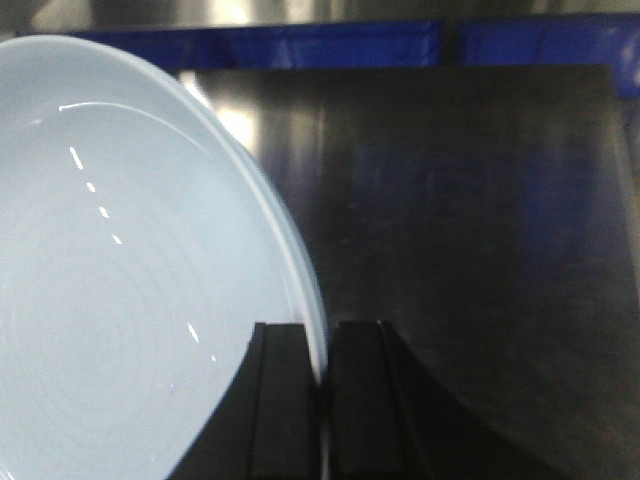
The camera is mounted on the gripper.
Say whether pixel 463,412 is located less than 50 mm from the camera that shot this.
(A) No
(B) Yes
(A) No
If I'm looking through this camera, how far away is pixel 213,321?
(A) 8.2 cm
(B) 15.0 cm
(B) 15.0 cm
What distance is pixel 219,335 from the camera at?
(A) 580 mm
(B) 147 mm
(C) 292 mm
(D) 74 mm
(B) 147 mm
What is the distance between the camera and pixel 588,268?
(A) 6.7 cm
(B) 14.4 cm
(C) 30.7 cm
(C) 30.7 cm
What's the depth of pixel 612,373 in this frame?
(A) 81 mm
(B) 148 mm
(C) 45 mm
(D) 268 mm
(D) 268 mm
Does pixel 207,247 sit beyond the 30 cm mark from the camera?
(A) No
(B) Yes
(A) No
